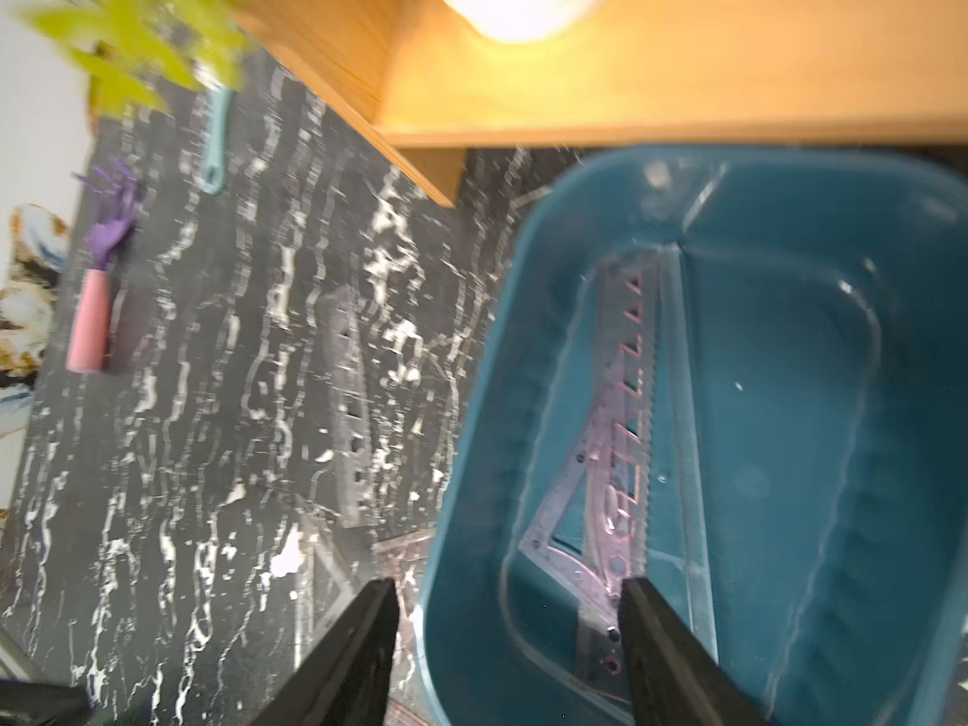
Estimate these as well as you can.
Measured along the approach axis, the fingertips are short of the purple-tinted set square seen at 553,540 by 96 millimetres.
The horizontal offset in the image from the tool tip to the purple-tinted set square seen at 553,540 is 22 millimetres to the right.
The gripper's remaining advance to be level with the purple-tinted straight ruler seen at 628,402 is 122 millimetres.
Compared with the jaws, the purple-tinted straight ruler seen at 628,402 is off to the right.
